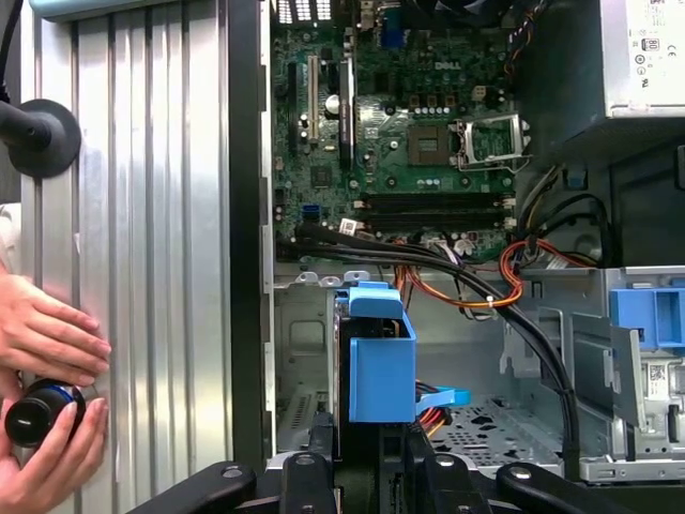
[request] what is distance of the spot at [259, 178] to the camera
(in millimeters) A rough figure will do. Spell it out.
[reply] Two hundred seventy-three millimetres
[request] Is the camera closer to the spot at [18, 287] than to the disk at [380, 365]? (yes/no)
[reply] No
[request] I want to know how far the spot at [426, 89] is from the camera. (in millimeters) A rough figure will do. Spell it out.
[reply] Four hundred thirty-three millimetres
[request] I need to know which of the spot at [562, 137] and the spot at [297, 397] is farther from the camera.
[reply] The spot at [297, 397]
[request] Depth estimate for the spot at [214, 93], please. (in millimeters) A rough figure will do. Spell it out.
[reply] Four hundred forty-seven millimetres
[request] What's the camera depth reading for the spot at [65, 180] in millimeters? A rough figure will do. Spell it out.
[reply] Four hundred forty-seven millimetres
